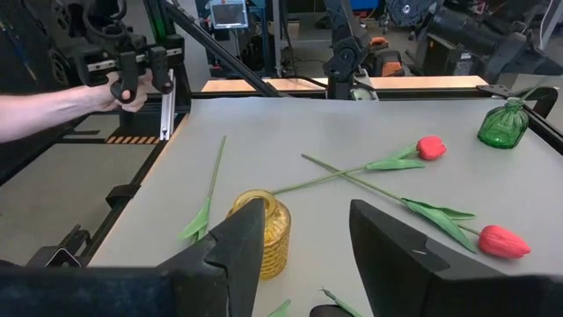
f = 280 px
Operator: Which lateral side of the green stem @ <471, 230>, as seen in the photo, are the fingertips on?
A) left
B) right
Robot: A
Operator: In which horizontal direction in the image should the gripper be moved to increase its clearance from the yellow vase @ <278, 217>?
A) right
B) left
Robot: A
